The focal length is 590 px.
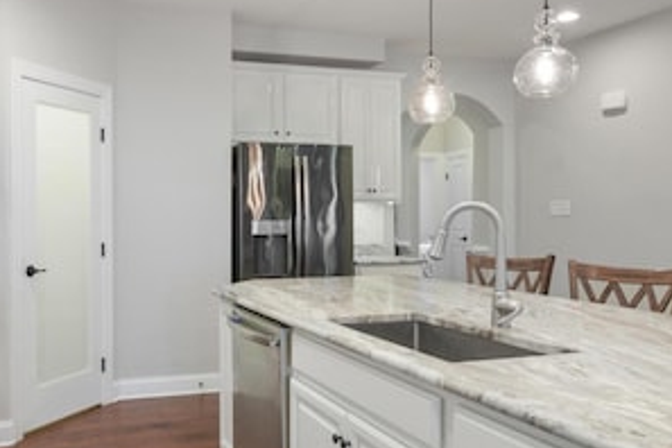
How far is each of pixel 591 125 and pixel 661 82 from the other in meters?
0.68

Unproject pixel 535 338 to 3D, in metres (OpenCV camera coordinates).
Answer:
(0.52, 0.31, 1.72)

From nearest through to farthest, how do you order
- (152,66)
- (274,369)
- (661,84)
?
1. (274,369)
2. (152,66)
3. (661,84)

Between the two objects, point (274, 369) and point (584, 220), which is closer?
point (274, 369)

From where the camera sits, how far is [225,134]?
431 cm

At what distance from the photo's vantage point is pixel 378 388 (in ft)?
5.15

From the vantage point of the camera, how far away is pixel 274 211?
14.2ft

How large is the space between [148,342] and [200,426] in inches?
33.4

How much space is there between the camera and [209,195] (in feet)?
14.0

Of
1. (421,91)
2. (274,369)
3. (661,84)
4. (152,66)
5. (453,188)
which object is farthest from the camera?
(453,188)

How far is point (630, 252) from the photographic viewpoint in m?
5.26

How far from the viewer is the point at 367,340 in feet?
5.33

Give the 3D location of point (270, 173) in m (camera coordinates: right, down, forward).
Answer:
(-0.51, -0.37, 4.31)

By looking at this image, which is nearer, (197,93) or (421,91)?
(421,91)

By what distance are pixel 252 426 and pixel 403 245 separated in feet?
11.4

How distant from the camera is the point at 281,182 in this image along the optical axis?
14.3 ft

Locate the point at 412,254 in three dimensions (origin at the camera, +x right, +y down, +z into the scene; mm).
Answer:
(674, 296, 5818)

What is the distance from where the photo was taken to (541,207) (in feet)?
19.9

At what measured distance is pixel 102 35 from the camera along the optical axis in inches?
151

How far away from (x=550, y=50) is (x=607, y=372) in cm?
186

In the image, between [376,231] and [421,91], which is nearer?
[421,91]

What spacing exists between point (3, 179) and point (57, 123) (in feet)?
1.81

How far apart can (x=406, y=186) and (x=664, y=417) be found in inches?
234
